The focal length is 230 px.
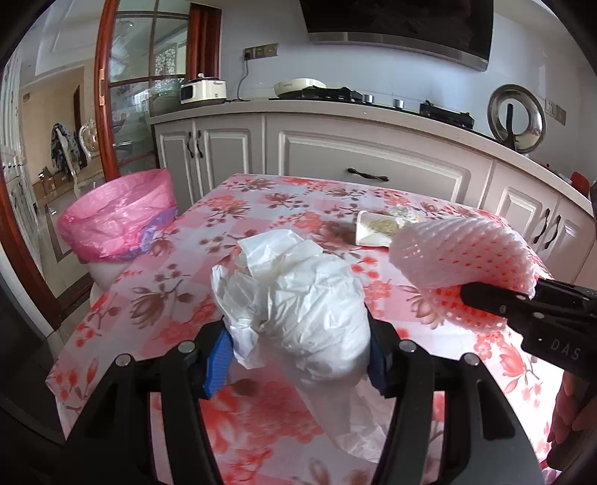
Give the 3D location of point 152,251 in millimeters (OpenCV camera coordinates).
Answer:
(-222, 9, 301)

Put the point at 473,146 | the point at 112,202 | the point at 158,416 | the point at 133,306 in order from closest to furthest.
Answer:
the point at 158,416 → the point at 133,306 → the point at 112,202 → the point at 473,146

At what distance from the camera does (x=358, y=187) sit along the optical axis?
53.4cm

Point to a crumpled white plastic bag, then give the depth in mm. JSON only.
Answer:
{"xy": [299, 299], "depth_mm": 84}

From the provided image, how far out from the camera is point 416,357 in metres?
0.067

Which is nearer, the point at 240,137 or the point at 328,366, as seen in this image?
the point at 328,366

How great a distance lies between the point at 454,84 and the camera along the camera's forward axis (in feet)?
2.329

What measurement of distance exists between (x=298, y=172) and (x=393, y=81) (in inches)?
29.25

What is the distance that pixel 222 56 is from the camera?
112.9 cm

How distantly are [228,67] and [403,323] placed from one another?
5.601 feet

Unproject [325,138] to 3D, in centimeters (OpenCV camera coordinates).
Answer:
(8.6, -33.0, 65.5)

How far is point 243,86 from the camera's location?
1209 mm

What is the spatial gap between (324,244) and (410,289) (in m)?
0.135

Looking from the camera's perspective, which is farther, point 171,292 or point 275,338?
point 171,292

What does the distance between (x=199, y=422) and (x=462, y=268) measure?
0.141m

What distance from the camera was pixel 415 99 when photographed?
0.859 m

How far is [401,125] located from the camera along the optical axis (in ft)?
1.662

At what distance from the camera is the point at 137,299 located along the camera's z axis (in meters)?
0.225

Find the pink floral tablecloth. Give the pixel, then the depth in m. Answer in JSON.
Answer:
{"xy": [261, 209], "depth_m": 0.415}
